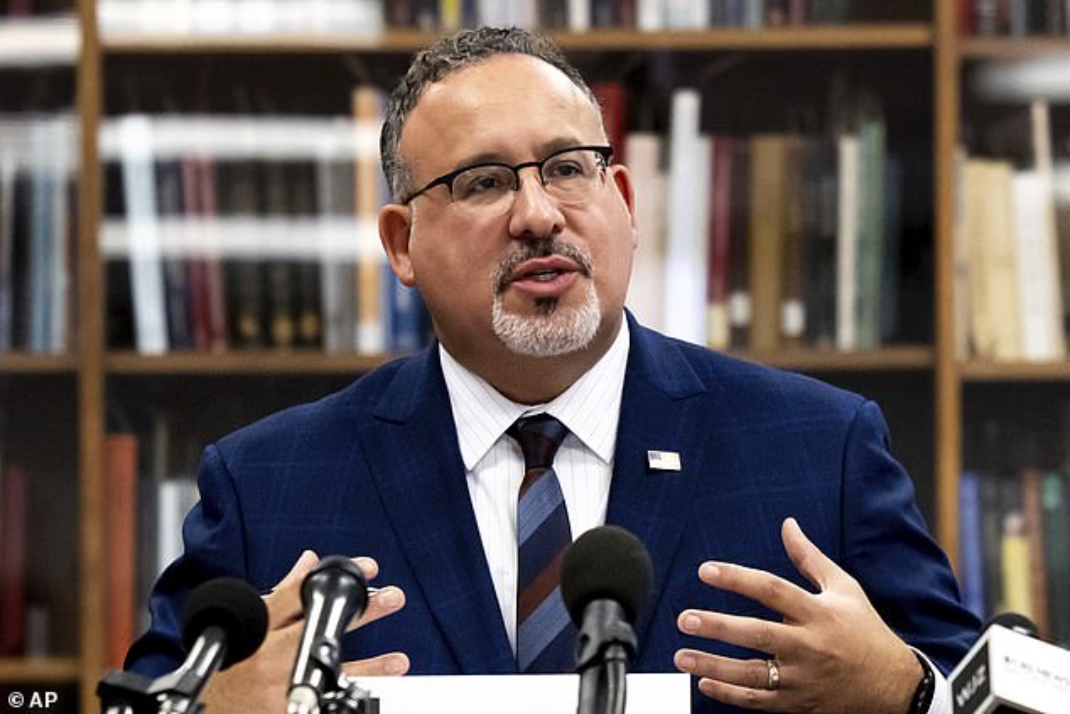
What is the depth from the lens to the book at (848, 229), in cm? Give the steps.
Opposite edges: (849, 134), (845, 350)
True size across the line of sight ≈ 36.9 cm
Apparent size = √((849 − 845)² + (350 − 134)²) = 216 px
Focal length ≈ 3700 px
Depth = focal length × true size / apparent size = 3700 × 36.9 / 216 = 632.1 cm
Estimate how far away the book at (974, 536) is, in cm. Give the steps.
Opposite edges: (968, 471), (976, 614)
True size across the line of sight ≈ 24.4 cm
Apparent size = √((976 − 968)² + (614 − 471)²) = 143 px
Depth = focal length × true size / apparent size = 3700 × 24.4 / 143 = 631.3 cm
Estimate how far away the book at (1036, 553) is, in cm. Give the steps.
Opposite edges: (1031, 468), (1041, 635)
True size across the line of sight ≈ 28.5 cm
Apparent size = √((1041 − 1031)² + (635 − 468)²) = 167 px
Depth = focal length × true size / apparent size = 3700 × 28.5 / 167 = 631.4 cm
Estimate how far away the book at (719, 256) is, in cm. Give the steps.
Opposite edges: (721, 137), (717, 346)
True size across the line of sight ≈ 35.8 cm
Apparent size = √((721 − 717)² + (346 − 137)²) = 209 px
Depth = focal length × true size / apparent size = 3700 × 35.8 / 209 = 633.8 cm
